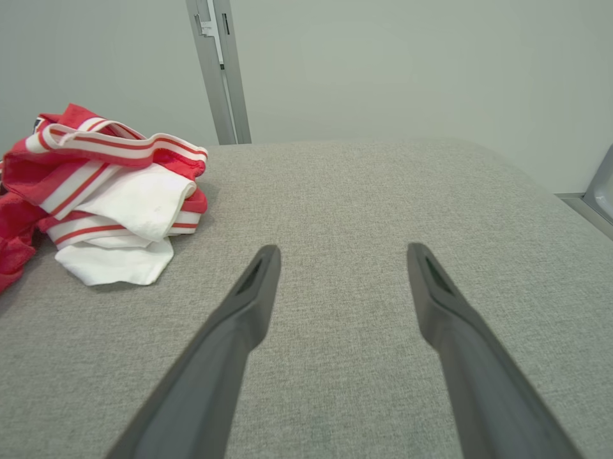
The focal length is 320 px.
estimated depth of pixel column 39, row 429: 16.4 centimeters
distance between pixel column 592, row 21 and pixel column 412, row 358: 86.2 centimeters
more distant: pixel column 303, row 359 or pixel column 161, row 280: pixel column 161, row 280
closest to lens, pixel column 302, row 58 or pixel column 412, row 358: pixel column 412, row 358
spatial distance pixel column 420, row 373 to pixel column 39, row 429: 20.4 centimeters
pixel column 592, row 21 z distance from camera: 59.5 centimeters
